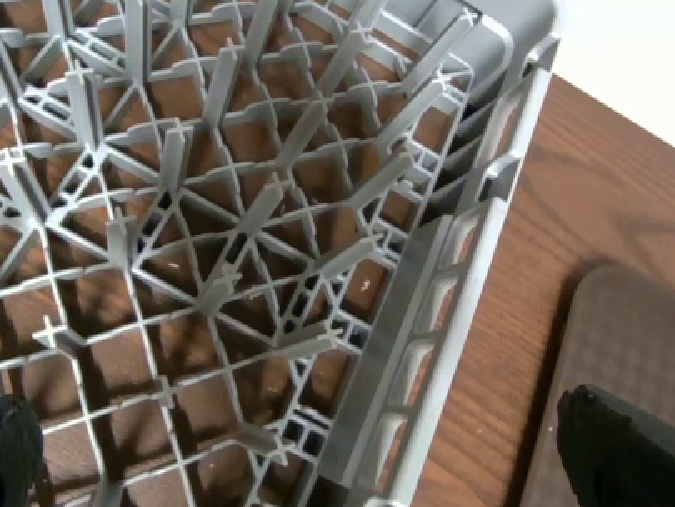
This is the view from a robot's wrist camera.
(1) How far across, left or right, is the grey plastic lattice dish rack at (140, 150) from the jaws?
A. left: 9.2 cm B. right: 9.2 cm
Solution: A
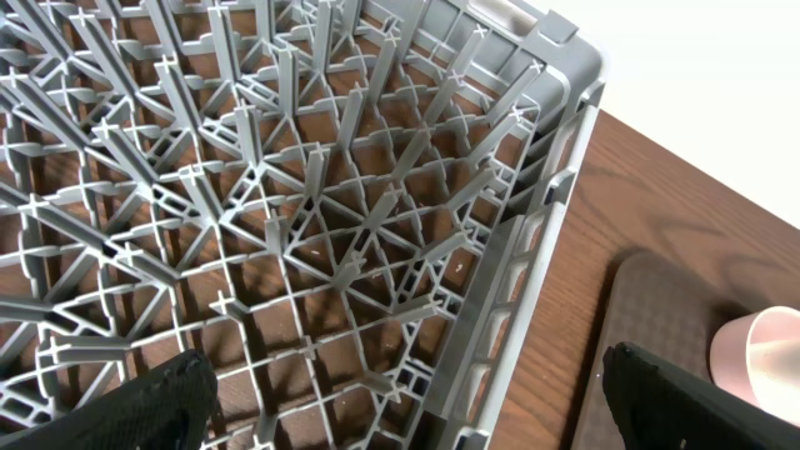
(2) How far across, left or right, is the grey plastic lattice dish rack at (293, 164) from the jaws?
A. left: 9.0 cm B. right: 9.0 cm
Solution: A
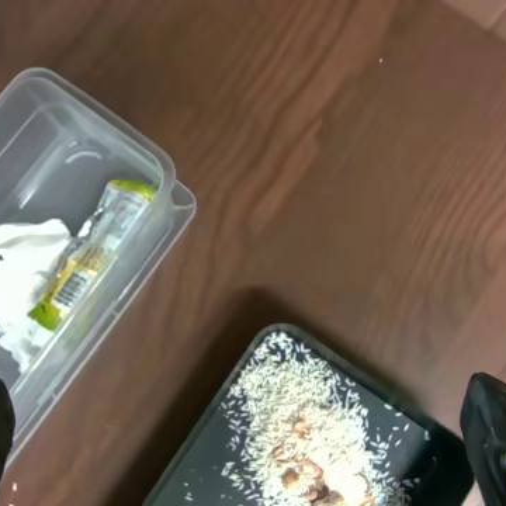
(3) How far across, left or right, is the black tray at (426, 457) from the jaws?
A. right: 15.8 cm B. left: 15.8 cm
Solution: A
